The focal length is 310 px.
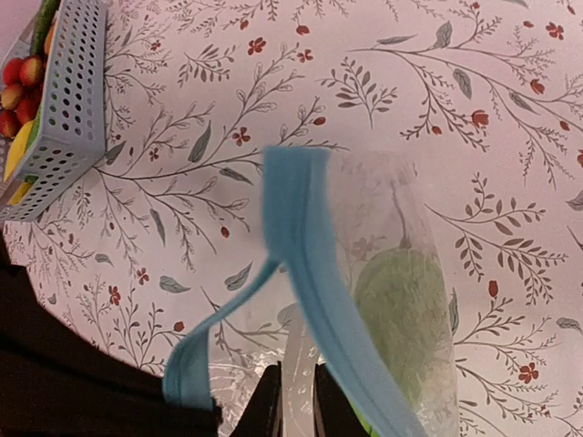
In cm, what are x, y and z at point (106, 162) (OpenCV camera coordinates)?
(-18.6, -5.4, 26.8)

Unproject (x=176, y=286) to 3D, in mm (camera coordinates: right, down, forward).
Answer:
(-89, 53, 222)

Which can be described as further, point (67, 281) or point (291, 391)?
point (67, 281)

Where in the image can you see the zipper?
(319,273)

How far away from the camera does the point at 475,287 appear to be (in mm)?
153

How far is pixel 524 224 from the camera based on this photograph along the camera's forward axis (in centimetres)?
14.6

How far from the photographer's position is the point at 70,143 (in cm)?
22.2

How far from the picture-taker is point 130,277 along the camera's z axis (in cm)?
24.0

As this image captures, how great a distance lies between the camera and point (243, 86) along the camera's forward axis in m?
0.220

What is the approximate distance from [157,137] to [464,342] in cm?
27.6

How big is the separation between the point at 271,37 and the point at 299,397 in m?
0.262

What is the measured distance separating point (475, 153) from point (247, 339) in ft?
0.615

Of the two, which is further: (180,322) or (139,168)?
(139,168)

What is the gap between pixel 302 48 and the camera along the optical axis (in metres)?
0.207

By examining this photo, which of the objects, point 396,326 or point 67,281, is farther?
point 67,281

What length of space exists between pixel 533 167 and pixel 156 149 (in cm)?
28.0

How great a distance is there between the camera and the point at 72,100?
0.231 metres

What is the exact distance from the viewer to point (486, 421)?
0.453 feet
